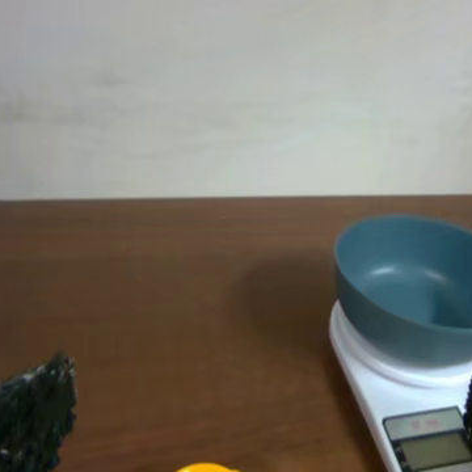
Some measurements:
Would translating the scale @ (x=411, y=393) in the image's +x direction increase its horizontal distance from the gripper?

yep

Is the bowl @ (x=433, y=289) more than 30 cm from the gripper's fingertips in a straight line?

yep

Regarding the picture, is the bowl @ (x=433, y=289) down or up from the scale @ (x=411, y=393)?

up

